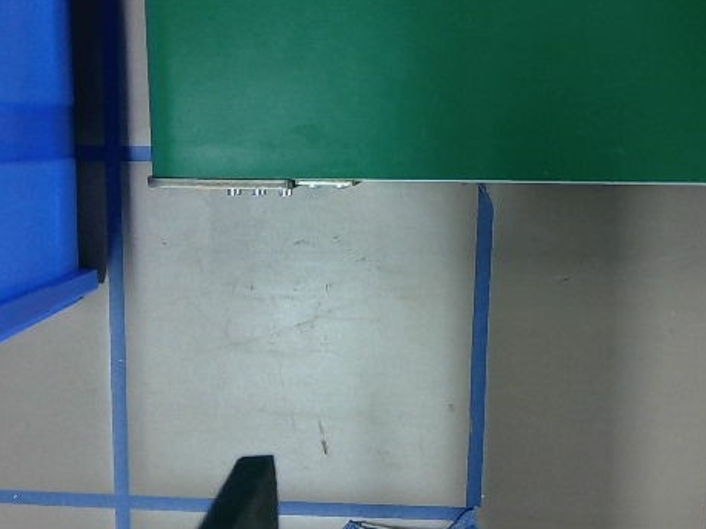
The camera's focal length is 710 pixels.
- Determine if the blue plastic bin at pixel (16, 272) is positioned left of the end effector.
- Yes
